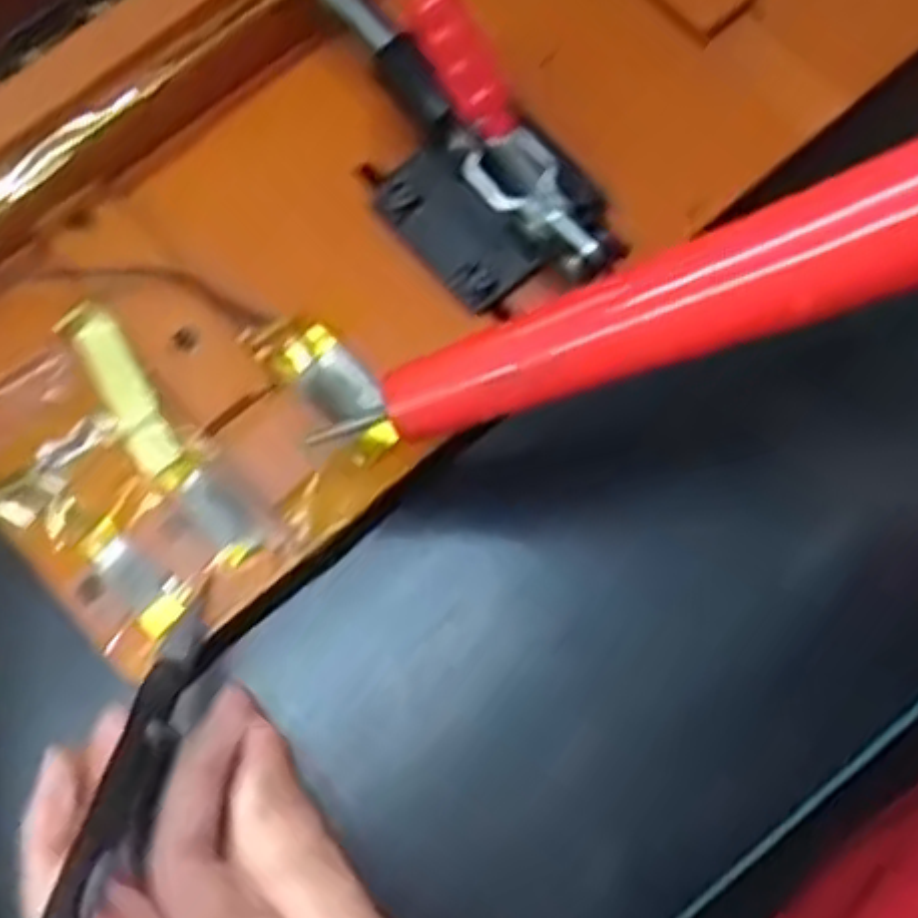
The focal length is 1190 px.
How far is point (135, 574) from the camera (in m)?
0.33
